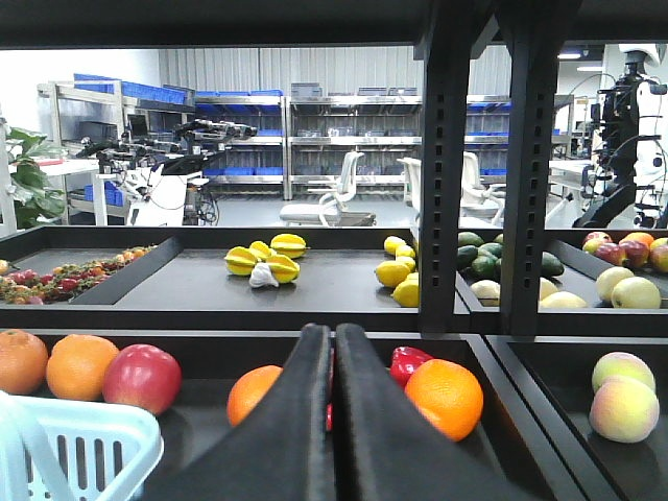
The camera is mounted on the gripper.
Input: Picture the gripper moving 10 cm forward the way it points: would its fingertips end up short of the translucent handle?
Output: yep
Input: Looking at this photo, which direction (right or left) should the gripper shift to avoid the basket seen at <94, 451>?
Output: right
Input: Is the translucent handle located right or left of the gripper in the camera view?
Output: left
